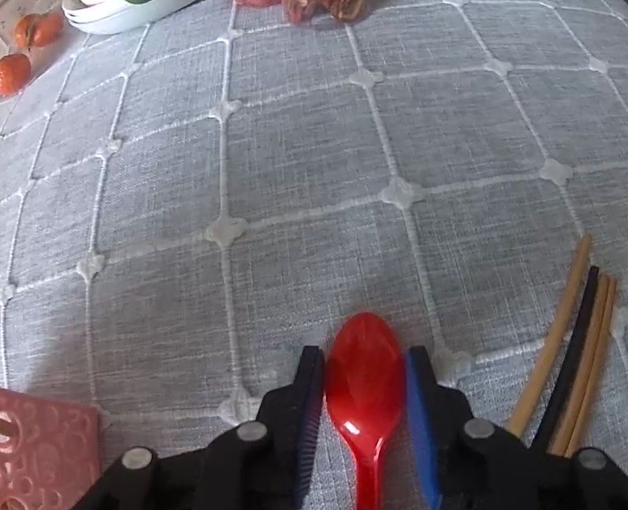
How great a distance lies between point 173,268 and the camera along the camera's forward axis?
15.0cm

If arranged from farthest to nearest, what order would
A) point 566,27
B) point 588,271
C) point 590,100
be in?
point 566,27 → point 590,100 → point 588,271

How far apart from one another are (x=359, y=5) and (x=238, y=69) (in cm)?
8.1

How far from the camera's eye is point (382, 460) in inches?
4.22

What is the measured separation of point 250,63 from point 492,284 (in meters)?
0.170

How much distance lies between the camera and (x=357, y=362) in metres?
0.115

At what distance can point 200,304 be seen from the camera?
5.60 inches

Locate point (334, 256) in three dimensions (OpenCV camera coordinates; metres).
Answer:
(0.008, 0.001, 0.141)

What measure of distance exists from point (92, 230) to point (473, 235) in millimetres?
173

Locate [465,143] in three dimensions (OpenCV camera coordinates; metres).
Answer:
(0.065, -0.049, 0.152)

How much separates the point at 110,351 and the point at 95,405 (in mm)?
24

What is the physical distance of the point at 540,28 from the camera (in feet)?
0.582

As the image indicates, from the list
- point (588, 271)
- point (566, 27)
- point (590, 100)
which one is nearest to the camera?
point (588, 271)

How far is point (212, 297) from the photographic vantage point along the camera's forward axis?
5.61 inches

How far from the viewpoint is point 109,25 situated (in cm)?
22.2

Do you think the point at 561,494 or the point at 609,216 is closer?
the point at 561,494

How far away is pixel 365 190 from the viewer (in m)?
0.150

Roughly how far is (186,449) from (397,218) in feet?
0.388

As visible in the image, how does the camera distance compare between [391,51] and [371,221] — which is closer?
[371,221]

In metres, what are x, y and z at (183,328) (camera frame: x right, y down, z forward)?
(-0.051, 0.028, 0.140)

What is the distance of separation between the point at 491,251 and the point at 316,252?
0.216ft

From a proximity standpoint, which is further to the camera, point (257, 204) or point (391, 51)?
point (391, 51)

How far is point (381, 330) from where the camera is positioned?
123 mm
